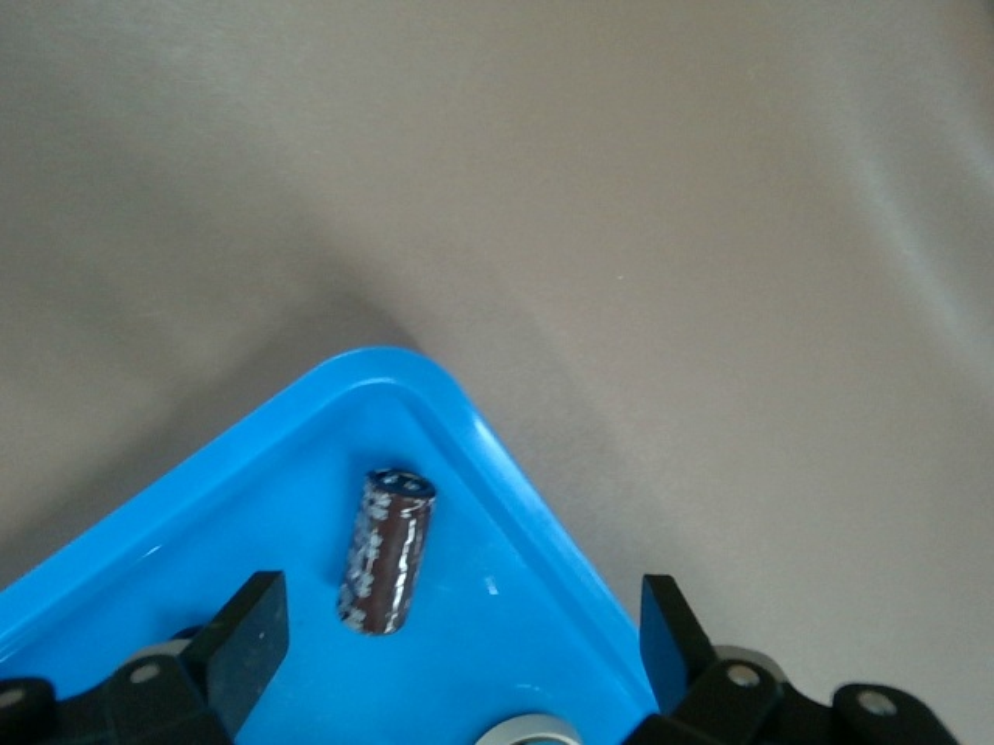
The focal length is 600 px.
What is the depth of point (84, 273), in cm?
21.9
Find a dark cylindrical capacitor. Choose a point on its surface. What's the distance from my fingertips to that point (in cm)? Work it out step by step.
Where the fingertips would meet: pixel (464, 606), depth ≈ 16.4 cm
Dark cylindrical capacitor: pixel (398, 497), depth ≈ 22.7 cm
Forward = object depth − fingertip depth = 22.7 − 16.4 = 6.3 cm
Right of the fingertips ≈ -2.9 cm
Down from the fingertips ≈ -1.8 cm
Distance = √(forward² + right² + down²) = √(6.3² + (-2.9)² + (-1.8)²) = 7.2 cm
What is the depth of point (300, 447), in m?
0.24
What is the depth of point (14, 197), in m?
0.21
